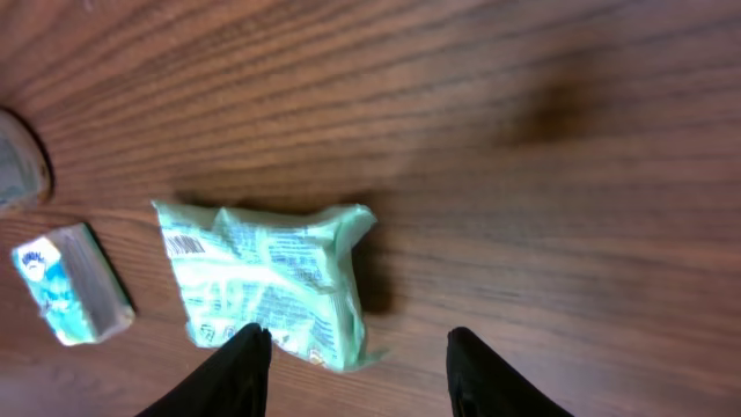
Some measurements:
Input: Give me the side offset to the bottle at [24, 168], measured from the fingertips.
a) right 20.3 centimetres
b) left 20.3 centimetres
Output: b) left 20.3 centimetres
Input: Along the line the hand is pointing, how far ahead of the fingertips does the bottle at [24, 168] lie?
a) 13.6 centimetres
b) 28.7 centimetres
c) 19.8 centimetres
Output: a) 13.6 centimetres
